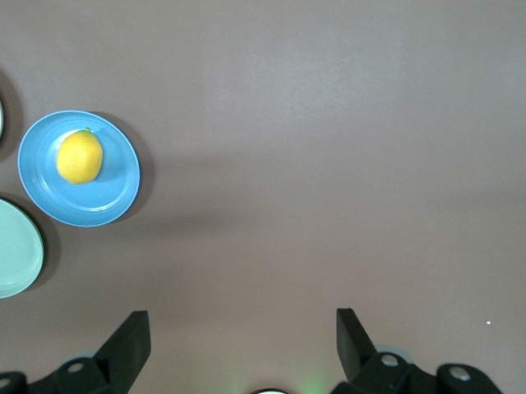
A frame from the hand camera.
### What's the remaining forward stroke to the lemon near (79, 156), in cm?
34.0 cm

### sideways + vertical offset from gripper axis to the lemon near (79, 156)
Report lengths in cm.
Left by 27.4 cm; up by 8.6 cm

